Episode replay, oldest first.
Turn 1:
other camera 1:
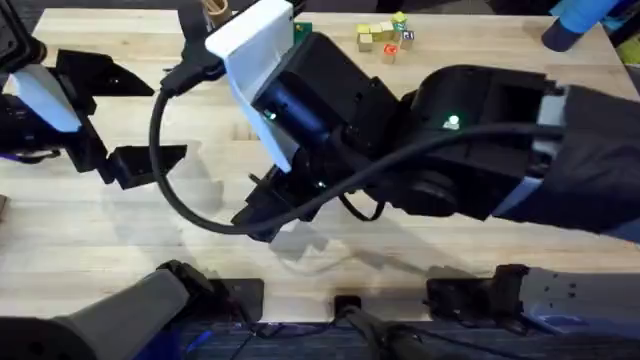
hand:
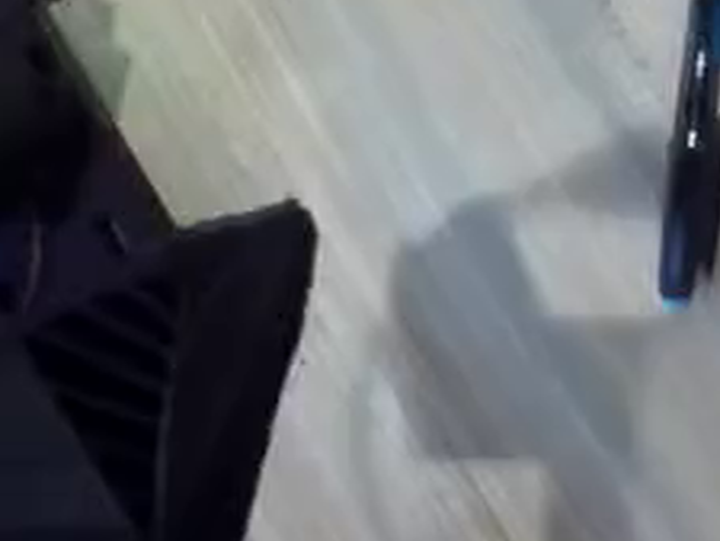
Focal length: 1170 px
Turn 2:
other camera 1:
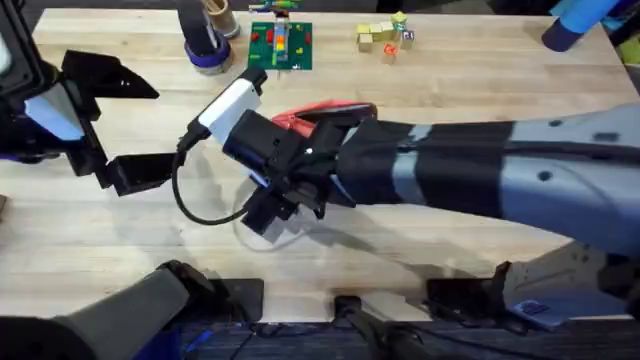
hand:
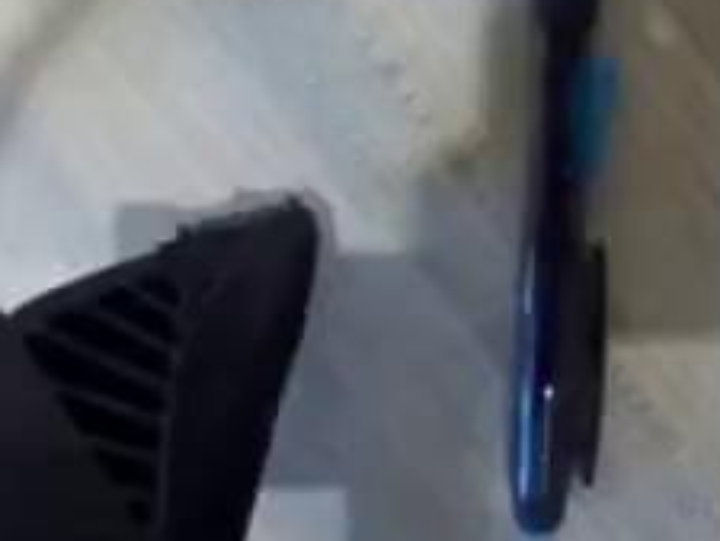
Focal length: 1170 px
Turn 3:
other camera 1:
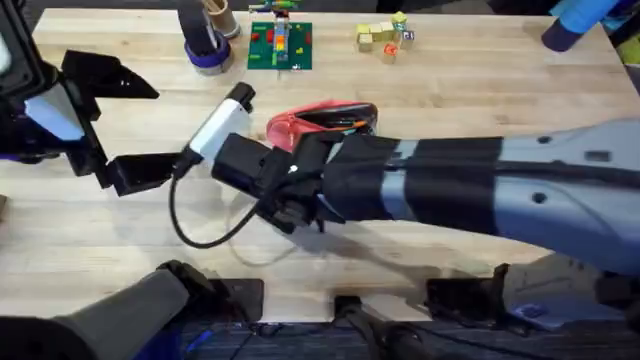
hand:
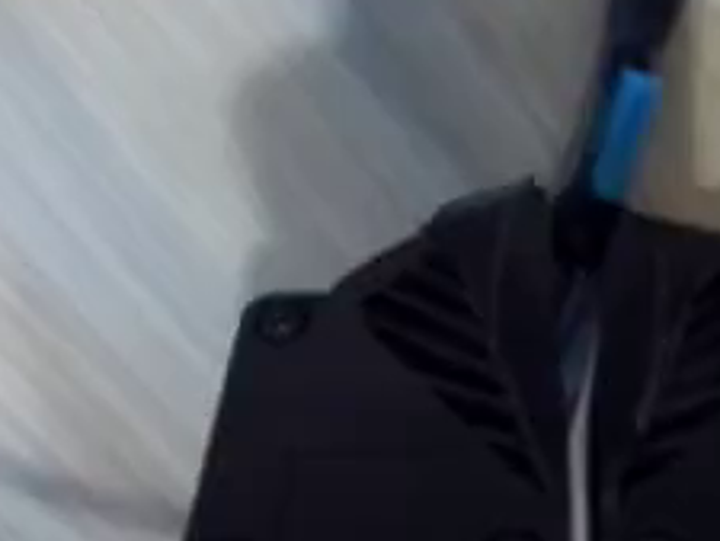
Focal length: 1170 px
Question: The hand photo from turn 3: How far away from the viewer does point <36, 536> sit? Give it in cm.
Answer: 23.9

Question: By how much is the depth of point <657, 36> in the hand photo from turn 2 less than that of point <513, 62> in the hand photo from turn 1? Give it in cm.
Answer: 14.3

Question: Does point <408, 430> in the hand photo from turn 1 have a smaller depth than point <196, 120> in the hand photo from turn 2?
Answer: no

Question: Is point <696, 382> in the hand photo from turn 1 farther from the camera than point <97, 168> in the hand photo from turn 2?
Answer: yes

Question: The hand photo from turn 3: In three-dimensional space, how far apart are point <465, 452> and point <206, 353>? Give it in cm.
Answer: 9.8

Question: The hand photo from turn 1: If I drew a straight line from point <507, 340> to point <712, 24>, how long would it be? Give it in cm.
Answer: 11.1

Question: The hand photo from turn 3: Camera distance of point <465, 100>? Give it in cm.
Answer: 19.9

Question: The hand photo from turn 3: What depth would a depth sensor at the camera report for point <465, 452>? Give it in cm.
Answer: 13.1

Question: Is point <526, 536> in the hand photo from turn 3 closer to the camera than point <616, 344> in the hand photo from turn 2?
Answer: yes

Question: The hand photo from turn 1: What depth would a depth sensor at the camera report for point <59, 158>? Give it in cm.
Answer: 37.6

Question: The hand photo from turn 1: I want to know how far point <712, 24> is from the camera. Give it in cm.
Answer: 31.5

